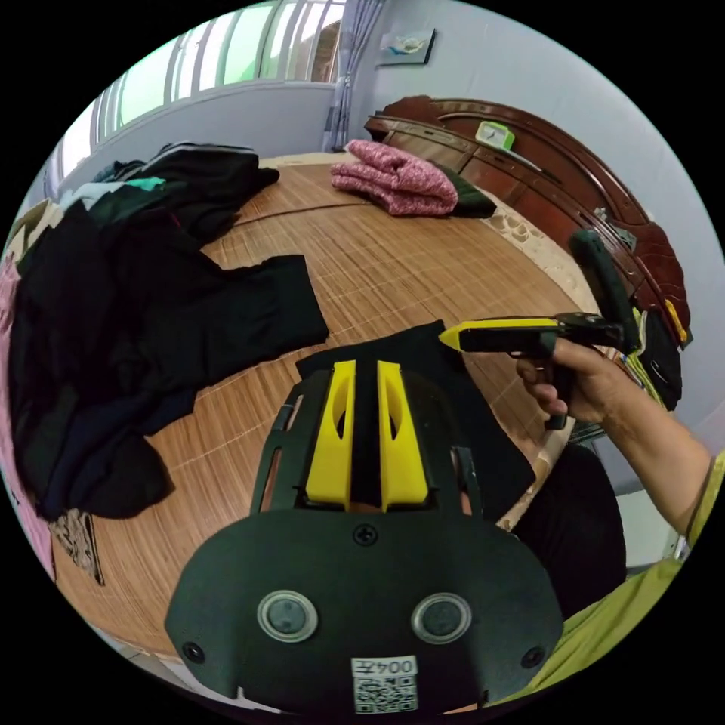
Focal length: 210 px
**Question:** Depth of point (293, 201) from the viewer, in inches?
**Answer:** I'd say 22 in.

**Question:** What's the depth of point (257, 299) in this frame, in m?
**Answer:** 0.33 m or so.

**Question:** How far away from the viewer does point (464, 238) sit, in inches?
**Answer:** Point (464, 238) sits about 25 in away.

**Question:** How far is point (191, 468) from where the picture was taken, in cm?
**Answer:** Close to 21 cm.

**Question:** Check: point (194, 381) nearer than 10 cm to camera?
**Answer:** no

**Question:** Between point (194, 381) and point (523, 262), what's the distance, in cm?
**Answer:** It comes to 107 cm.

